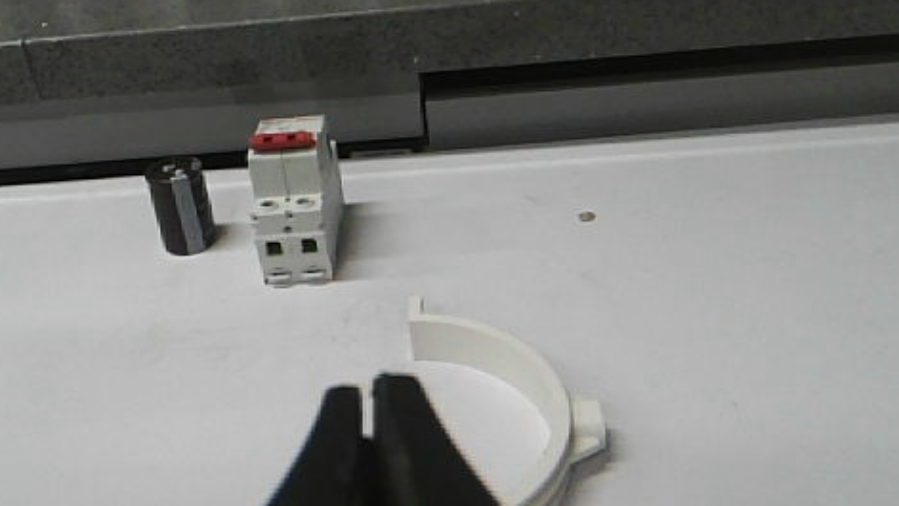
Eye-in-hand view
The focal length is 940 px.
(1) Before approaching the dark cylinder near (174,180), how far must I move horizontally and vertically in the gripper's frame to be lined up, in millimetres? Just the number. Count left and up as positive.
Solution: [103, -91]
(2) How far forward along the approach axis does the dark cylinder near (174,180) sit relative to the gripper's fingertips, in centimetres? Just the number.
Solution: 36.0
